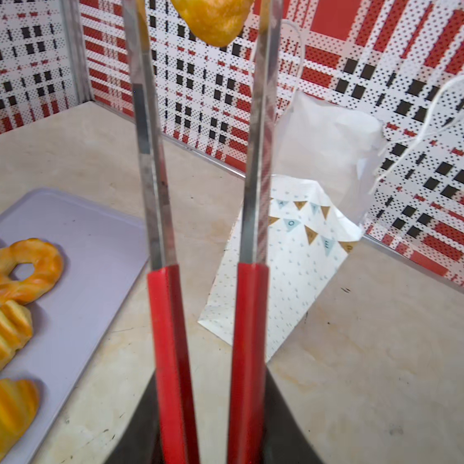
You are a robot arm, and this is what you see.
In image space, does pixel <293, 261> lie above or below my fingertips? Pixel <293, 261> appears above the fingertips in the image.
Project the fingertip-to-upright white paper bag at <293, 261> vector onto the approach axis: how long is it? Approximately 15.9 centimeters.
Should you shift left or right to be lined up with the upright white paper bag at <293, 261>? Right, as far as I can tell.
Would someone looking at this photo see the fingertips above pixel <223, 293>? No.
